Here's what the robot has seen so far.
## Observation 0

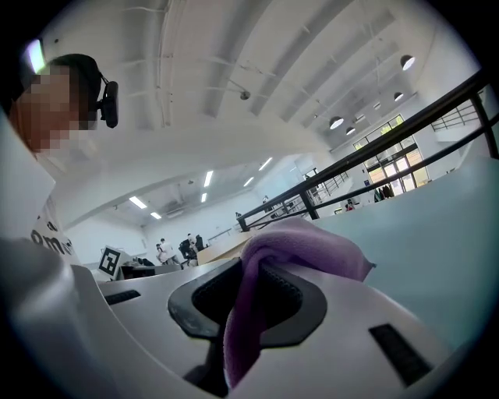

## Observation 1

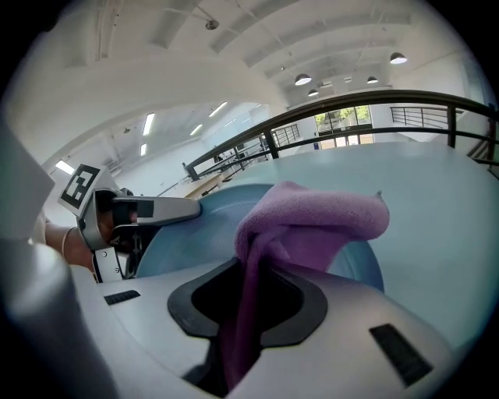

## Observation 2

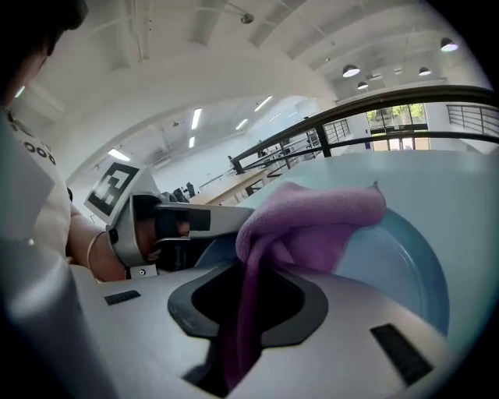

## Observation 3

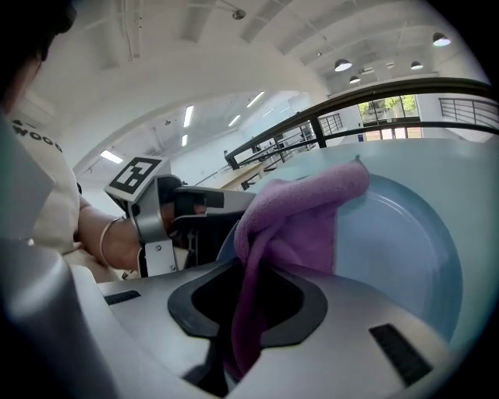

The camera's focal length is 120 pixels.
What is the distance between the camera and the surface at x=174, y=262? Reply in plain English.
The estimated depth of the surface at x=174, y=262 from the camera is 0.09 metres.
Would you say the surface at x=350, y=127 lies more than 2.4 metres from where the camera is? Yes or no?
Yes
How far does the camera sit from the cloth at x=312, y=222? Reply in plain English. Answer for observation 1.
The cloth at x=312, y=222 has a depth from the camera of 0.09 metres.
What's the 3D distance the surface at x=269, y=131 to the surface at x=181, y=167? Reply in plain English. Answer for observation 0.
In the real scene, the surface at x=269, y=131 and the surface at x=181, y=167 are separated by 2.92 metres, point to point.
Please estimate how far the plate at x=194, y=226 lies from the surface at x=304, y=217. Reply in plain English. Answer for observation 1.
The estimated distance from the surface at x=304, y=217 to the plate at x=194, y=226 is 0.13 metres.
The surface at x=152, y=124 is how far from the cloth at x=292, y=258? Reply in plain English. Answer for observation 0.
Straight-line distance, the cloth at x=292, y=258 to the surface at x=152, y=124: 3.03 metres.
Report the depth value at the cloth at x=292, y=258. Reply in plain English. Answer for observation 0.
The cloth at x=292, y=258 has a depth from the camera of 0.09 metres.
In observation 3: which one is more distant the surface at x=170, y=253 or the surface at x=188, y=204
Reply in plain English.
Of the surface at x=170, y=253 and the surface at x=188, y=204, the one with the larger depth is the surface at x=188, y=204.
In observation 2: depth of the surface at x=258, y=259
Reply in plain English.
Along the camera's viewing axis, the surface at x=258, y=259 is 0.09 metres out.
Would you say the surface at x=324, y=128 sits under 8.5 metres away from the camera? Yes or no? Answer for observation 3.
Yes
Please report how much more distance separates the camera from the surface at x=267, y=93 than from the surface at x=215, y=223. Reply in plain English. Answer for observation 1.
The additional distance from the camera to the surface at x=267, y=93, beyond the surface at x=215, y=223, is 3.46 metres.
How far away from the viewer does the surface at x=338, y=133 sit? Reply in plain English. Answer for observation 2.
The camera is separated from the surface at x=338, y=133 by 4.05 metres.
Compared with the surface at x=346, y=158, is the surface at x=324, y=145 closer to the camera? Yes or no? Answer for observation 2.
No
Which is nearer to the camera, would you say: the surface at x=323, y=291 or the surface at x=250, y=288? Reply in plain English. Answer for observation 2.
Measured from the camera, the closer of the surface at x=323, y=291 and the surface at x=250, y=288 is the surface at x=323, y=291.
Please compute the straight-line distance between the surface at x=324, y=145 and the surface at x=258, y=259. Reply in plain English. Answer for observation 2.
The vector from the surface at x=324, y=145 to the surface at x=258, y=259 has a length of 0.92 metres.
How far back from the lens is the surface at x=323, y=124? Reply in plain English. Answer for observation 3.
The camera is separated from the surface at x=323, y=124 by 3.95 metres.
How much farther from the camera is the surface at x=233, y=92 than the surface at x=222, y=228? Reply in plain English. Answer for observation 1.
The camera's distance to the surface at x=233, y=92 is greater than its distance to the surface at x=222, y=228 by 2.33 metres.
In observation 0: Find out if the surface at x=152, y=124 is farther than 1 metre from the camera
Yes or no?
Yes
